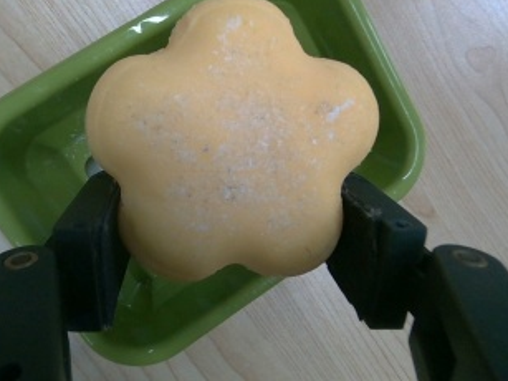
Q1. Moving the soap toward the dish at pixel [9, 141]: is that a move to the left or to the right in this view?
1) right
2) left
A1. 2

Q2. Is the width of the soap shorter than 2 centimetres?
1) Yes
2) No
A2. 2

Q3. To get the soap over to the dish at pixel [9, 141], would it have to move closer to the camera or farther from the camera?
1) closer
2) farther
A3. 2

